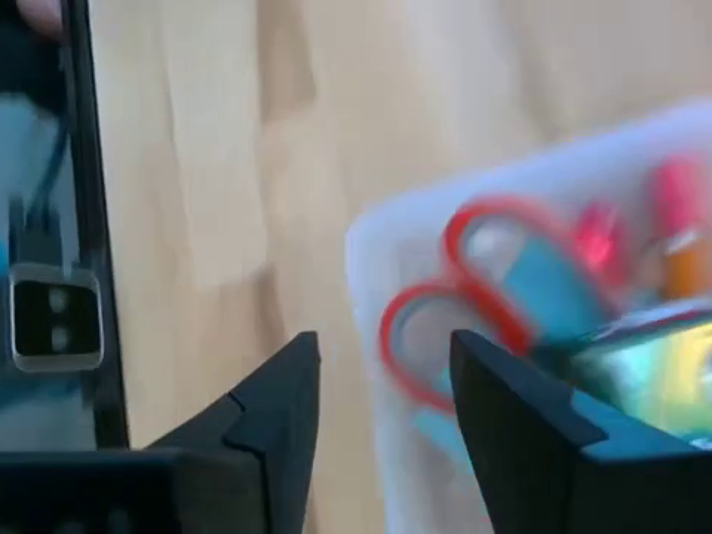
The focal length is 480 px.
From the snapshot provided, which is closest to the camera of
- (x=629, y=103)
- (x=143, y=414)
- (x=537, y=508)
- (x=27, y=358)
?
(x=537, y=508)

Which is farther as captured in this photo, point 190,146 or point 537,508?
point 190,146

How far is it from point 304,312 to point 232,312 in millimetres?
36

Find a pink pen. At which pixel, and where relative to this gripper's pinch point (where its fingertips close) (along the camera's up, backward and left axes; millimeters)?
(671,193), offset (44, -52, -96)

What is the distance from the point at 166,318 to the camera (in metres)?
0.228

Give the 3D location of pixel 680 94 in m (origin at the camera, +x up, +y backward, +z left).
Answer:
(0.059, -0.164, -0.110)

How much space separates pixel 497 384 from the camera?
0.082 metres

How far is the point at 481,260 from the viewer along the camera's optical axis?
178 millimetres

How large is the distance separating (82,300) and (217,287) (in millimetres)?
64

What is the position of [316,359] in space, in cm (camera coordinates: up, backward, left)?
(-1.7, -9.0, 0.7)

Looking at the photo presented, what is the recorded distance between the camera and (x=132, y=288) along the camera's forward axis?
23.8 centimetres

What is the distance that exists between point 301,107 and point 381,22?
0.163 feet

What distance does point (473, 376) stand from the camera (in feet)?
0.300

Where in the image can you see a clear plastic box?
(410, 245)

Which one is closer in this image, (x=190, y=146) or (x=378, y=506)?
(x=378, y=506)

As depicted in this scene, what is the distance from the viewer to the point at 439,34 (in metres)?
0.197

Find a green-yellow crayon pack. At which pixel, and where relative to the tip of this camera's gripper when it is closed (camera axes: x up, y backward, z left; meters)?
[693,370], offset (-0.011, -0.029, -0.088)

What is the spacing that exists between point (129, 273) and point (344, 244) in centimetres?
11.7

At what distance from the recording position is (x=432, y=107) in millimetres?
194

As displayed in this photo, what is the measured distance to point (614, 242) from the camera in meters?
0.165
